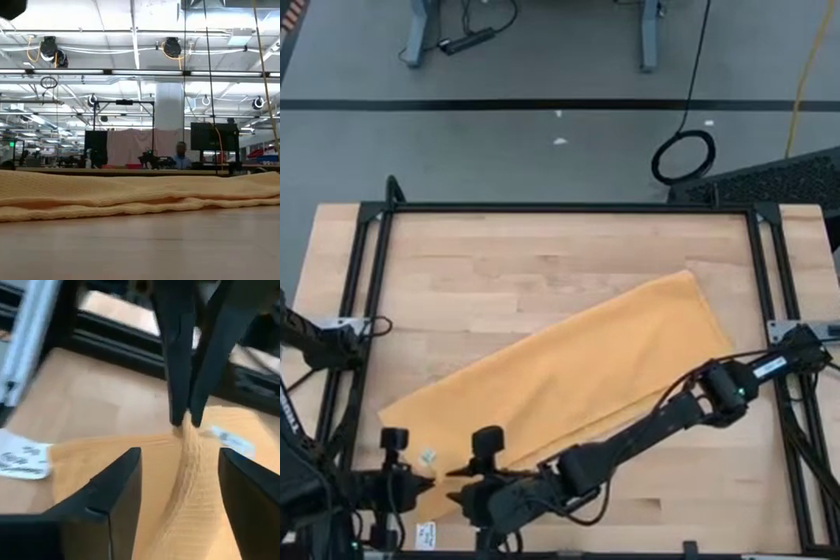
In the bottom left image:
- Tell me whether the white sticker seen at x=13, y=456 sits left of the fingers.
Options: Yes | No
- Yes
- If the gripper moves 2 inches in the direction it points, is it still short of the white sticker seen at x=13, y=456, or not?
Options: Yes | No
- Yes
